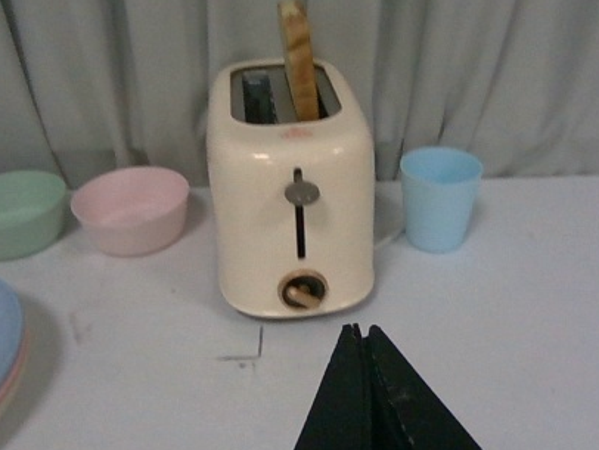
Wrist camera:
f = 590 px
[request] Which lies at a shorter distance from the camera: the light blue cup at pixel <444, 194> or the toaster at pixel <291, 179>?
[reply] the toaster
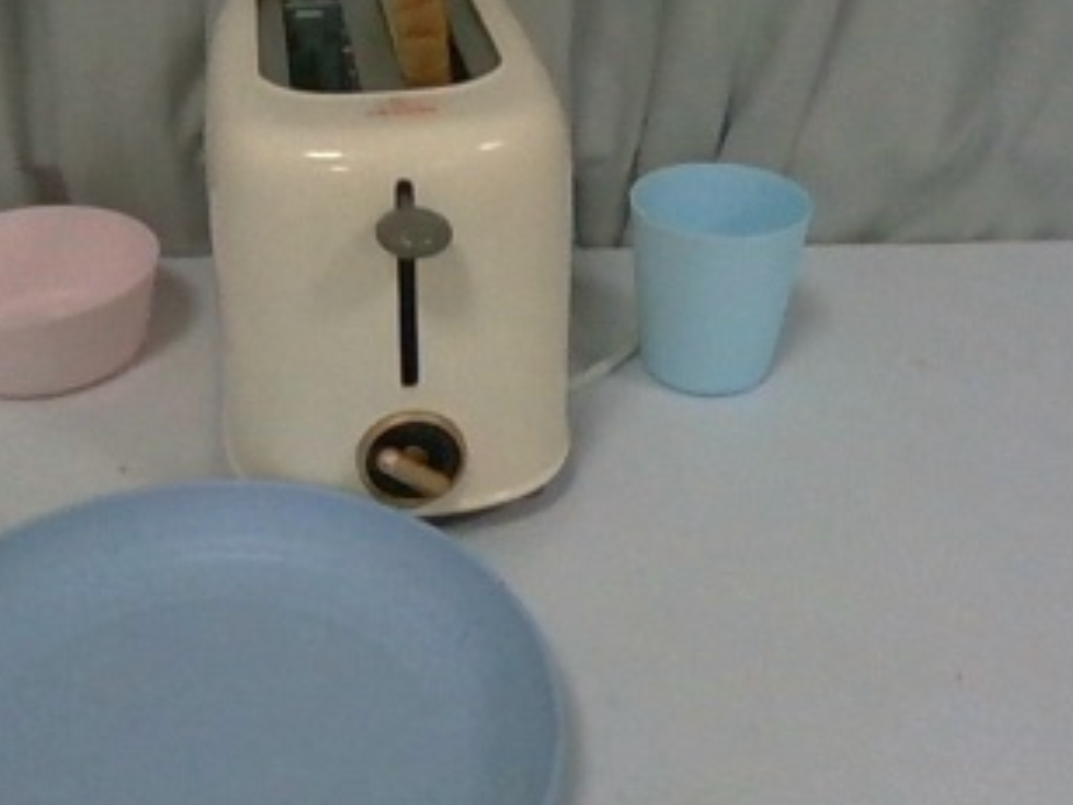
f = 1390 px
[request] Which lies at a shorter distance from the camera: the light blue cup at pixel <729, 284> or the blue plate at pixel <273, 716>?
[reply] the blue plate
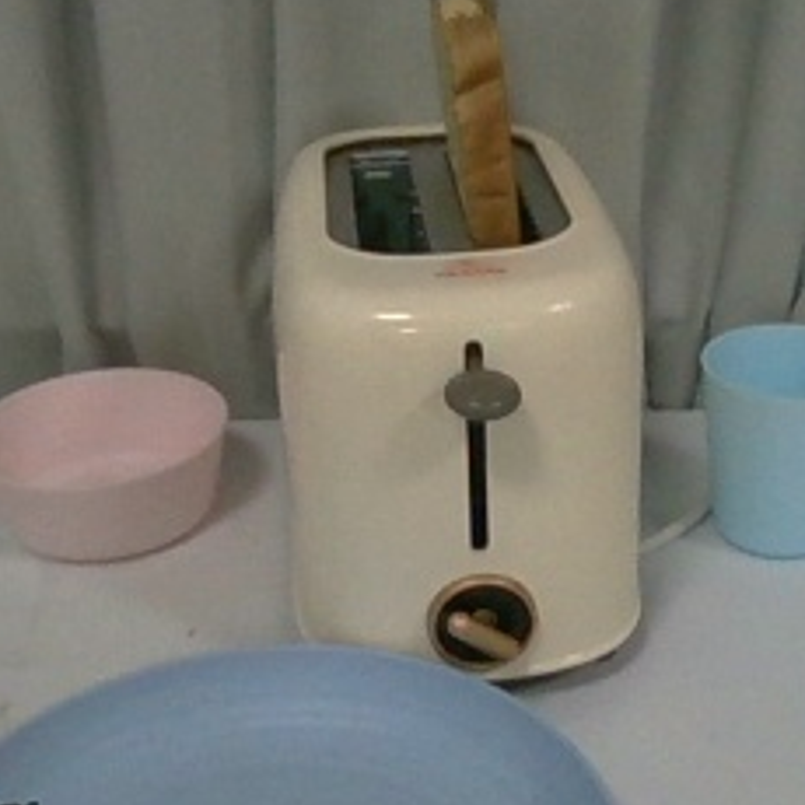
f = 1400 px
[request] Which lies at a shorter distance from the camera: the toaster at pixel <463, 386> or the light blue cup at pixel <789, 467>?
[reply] the toaster
